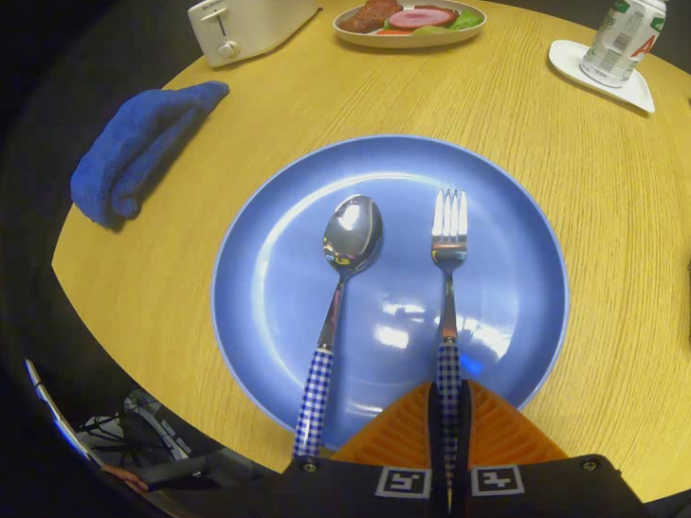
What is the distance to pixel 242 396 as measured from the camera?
7.57 inches

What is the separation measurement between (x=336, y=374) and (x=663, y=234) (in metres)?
0.28

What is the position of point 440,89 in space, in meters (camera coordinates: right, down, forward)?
(0.076, -0.191, 0.251)

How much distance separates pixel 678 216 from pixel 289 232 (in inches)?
12.55

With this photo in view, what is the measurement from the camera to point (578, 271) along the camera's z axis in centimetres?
16.3

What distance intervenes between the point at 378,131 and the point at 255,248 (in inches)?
5.75

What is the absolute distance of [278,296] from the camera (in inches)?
7.74

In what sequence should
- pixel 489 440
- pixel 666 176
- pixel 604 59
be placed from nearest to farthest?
pixel 489 440 → pixel 666 176 → pixel 604 59

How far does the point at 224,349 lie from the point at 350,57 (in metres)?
0.36

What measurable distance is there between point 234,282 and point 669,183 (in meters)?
0.37

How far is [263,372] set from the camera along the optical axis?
0.17 metres

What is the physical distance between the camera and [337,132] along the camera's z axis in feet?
0.82

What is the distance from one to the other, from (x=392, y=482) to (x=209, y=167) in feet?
1.00

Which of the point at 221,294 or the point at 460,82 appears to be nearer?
the point at 221,294

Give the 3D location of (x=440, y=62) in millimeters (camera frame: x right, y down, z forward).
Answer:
(82, -255, 272)

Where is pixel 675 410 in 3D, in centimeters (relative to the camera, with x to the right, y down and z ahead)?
(22.2, 13.5, 9.9)

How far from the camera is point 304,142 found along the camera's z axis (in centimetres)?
25.4

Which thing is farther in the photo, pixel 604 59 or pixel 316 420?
pixel 604 59

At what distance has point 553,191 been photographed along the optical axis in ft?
0.62

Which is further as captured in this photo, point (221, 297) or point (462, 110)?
point (462, 110)

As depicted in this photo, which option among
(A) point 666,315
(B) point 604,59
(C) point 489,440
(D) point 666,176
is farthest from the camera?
(B) point 604,59

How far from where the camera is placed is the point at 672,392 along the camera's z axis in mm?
106

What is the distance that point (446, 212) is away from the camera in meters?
0.19
